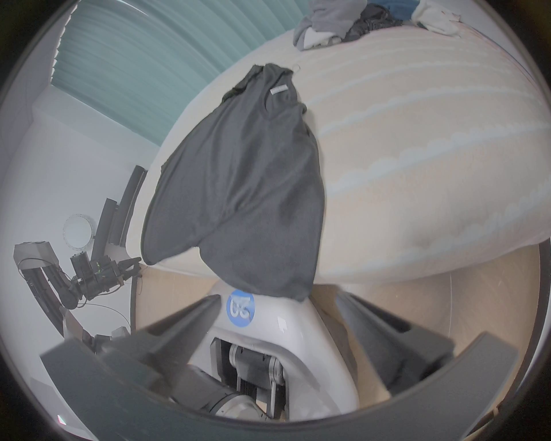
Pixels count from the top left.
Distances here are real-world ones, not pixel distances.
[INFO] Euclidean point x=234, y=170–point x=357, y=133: 6.3 inches
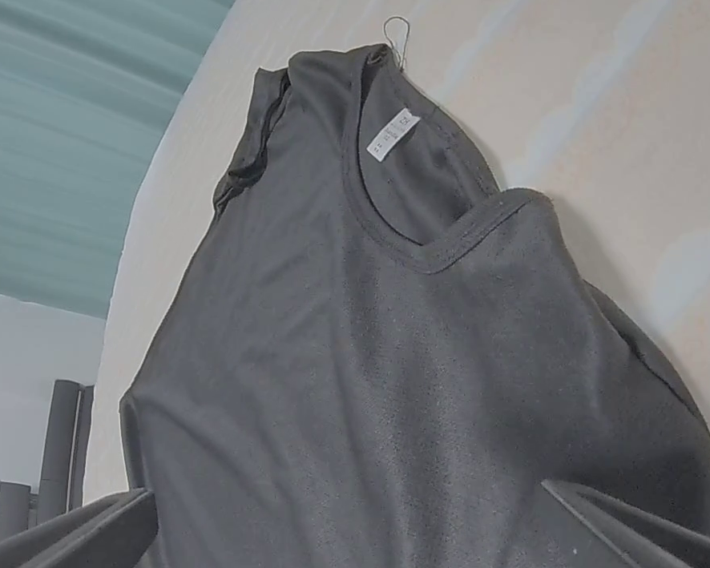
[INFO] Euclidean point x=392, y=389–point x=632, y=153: 5.1 inches
